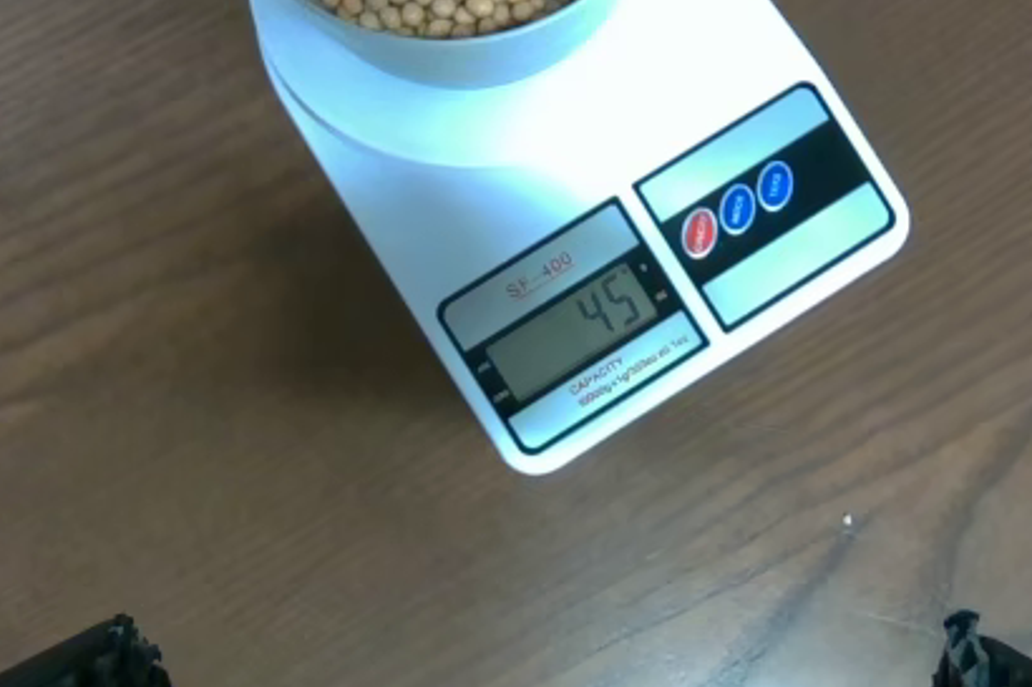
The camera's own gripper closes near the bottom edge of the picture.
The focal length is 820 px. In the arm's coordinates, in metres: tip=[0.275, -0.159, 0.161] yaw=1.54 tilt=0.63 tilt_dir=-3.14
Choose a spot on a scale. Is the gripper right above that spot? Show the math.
Scale: at (615, 207)
Where the gripper would land: (560, 592)
Gap right in the image: about 0.016 m
Gap up in the image: about 0.120 m
Image right, in the arm's axes = (cos(yaw), sin(yaw)) = (cos(1.54), sin(1.54)) = (0.031, 1.000)
Image up, in the arm's axes = (-sin(yaw), cos(yaw)) = (-1.000, 0.031)
Move = gap right * image right + gap up * image up = 0.016 * (0.031, 1.000) + 0.120 * (-1.000, 0.031) = (-0.120, 0.020) m
Target = tip + move = (0.275, -0.159) + (-0.120, 0.020) = (0.155, -0.139) m
Distance to move = sqrt((-0.120)^2 + 0.020^2) = 0.122 m
Lined up (within 0.02 m)? 0.122 >= 0.02, so no
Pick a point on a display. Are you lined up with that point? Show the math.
Display: at (610, 308)
Where the gripper would land: (560, 592)
Gap right in the image: about 0.014 m
Gap up in the image: about 0.087 m
Image right, in the arm's axes = (cos(yaw), sin(yaw)) = (cos(1.54), sin(1.54)) = (0.031, 1.000)
Image up, in the arm's axes = (-sin(yaw), cos(yaw)) = (-1.000, 0.031)
Move = gap right * image right + gap up * image up = 0.014 * (0.031, 1.000) + 0.087 * (-1.000, 0.031) = (-0.087, 0.017) m
Target = tip + move = (0.275, -0.159) + (-0.087, 0.017) = (0.188, -0.142) m
Distance to move = sqrt((-0.087)^2 + 0.017^2) = 0.089 m
Lined up (within 0.02 m)? 0.089 >= 0.02, so no
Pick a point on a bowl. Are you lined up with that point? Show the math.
Bowl: at (487, 61)
Where the gripper would land: (560, 592)
Gap right in the image: about -0.020 m
Gap up in the image: about 0.140 m
Image right, in the arm's axes = (cos(yaw), sin(yaw)) = (cos(1.54), sin(1.54)) = (0.031, 1.000)
Image up, in the arm's axes = (-sin(yaw), cos(yaw)) = (-1.000, 0.031)
Move = gap right * image right + gap up * image up = -0.020 * (0.031, 1.000) + 0.140 * (-1.000, 0.031) = (-0.141, -0.016) m
Target = tip + move = (0.275, -0.159) + (-0.141, -0.016) = (0.134, -0.175) m
Distance to move = sqrt((-0.141)^2 + (-0.016)^2) = 0.142 m
Lined up (within 0.02 m)? 0.142 >= 0.02, so no
